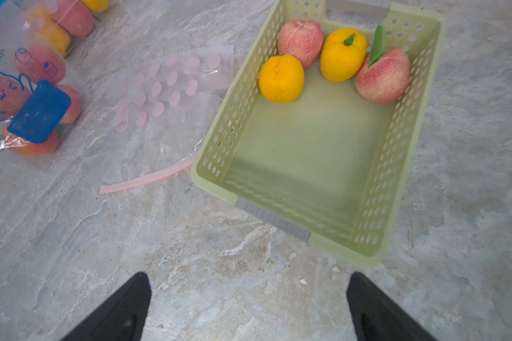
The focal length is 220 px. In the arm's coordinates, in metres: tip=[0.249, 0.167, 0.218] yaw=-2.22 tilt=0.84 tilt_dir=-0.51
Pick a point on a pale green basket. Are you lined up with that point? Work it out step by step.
Pale green basket: pixel (209, 155)
Spot straight below the gripper: (276, 261)
Offset right in the image ≈ -0.075 m
Offset up in the image ≈ 0.116 m
Image right, in the arm's axes = (cos(yaw), sin(yaw)) = (cos(-2.22), sin(-2.22)) = (-0.605, -0.797)
Image up, in the arm's axes = (-sin(yaw), cos(yaw)) = (0.797, -0.605)
Move = offset right · image right + offset up · image up = -0.075 · (-0.605, -0.797) + 0.116 · (0.797, -0.605) = (0.138, -0.010) m
Target = tip + move = (0.249, 0.167) + (0.138, -0.010) = (0.387, 0.157) m
Length of the move = √(0.138² + (-0.010)²) = 0.138 m
Lined up (within 0.02 m)? 0.138 ≥ 0.02, so no
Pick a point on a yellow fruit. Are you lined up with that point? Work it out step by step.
Yellow fruit: pixel (344, 54)
Spot straight below the gripper: (276, 261)
Offset right in the image ≈ 0.108 m
Offset up in the image ≈ 0.258 m
Image right, in the arm's axes = (cos(yaw), sin(yaw)) = (cos(-2.22), sin(-2.22)) = (-0.605, -0.797)
Image up, in the arm's axes = (-sin(yaw), cos(yaw)) = (0.797, -0.605)
Move = offset right · image right + offset up · image up = 0.108 · (-0.605, -0.797) + 0.258 · (0.797, -0.605) = (0.140, -0.242) m
Target = tip + move = (0.249, 0.167) + (0.140, -0.242) = (0.389, -0.075) m
Length of the move = √(0.140² + (-0.242)²) = 0.280 m
Lined up (within 0.02 m)? 0.280 ≥ 0.02, so no
